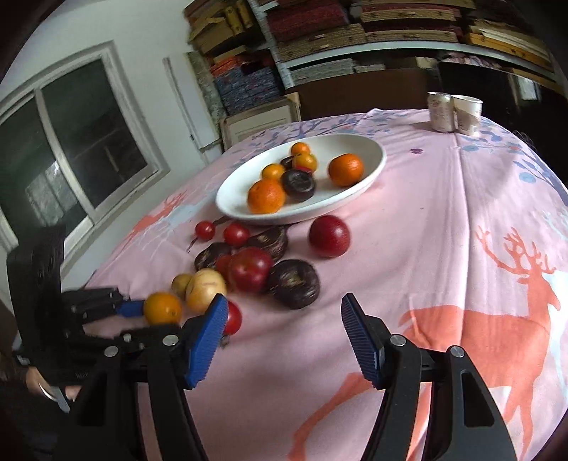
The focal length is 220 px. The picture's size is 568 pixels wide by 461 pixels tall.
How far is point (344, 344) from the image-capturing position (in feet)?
0.423

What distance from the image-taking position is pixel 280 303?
175mm

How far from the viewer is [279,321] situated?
0.529 feet

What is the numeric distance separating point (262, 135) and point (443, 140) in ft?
1.933

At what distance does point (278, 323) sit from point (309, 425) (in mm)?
83

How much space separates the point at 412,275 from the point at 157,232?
0.419 meters

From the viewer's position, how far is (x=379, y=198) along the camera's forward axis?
24.1cm

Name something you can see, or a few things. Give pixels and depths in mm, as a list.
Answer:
- lone red fruit [329,236]: 182 mm

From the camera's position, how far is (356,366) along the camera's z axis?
4.53 inches

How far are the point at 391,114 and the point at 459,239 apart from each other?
0.534 meters

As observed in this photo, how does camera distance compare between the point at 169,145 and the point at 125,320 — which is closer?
the point at 125,320

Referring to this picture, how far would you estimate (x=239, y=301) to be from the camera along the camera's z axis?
0.190 metres

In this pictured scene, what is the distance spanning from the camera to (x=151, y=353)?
0.061 m

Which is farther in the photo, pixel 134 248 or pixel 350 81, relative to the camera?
pixel 350 81

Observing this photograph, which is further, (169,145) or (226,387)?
(169,145)

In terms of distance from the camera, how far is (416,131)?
374mm

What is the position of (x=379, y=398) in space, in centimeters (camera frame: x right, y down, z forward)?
(5.4, 9.0, 9.2)

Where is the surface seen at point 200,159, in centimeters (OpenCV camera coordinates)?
(-63.2, -61.3, 145.9)
